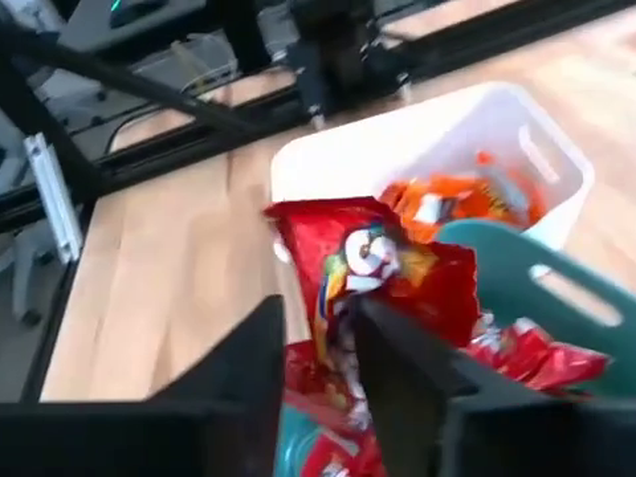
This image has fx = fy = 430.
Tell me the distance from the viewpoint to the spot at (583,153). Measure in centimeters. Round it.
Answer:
38 cm
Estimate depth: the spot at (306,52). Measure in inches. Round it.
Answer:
20 in
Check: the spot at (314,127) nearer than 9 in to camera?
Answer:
nope
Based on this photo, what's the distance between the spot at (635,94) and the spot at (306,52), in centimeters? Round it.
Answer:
33 cm
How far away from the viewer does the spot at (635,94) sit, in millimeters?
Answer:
417 mm
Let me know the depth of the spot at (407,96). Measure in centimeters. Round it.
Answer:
51 cm
